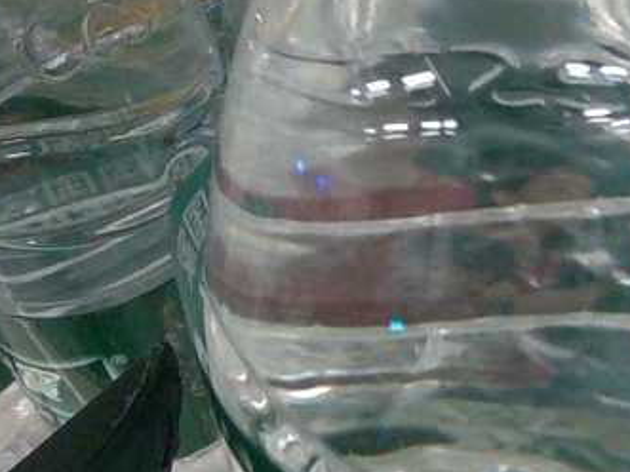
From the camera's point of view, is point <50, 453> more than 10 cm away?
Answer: no
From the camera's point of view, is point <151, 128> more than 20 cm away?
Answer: no
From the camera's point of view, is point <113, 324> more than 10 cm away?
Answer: yes
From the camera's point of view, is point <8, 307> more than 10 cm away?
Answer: yes
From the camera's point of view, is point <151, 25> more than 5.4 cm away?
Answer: yes
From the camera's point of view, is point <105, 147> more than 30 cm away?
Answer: no
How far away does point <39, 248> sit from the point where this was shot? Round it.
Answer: 14 cm.
